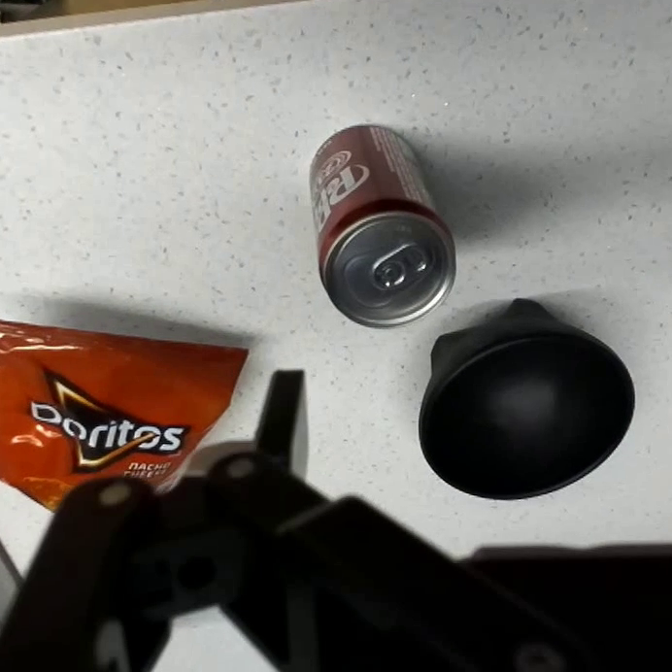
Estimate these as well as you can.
So in this shot, is the can at (385,238) right or left of the orange-red chip bag at (109,401)?
right
In terms of width, is the can at (385,238) larger than 2 centimetres? Yes or no?
yes
On the screen, to get to the can at (385,238), which vertical direction does the orange-red chip bag at (109,401) need to take?
up
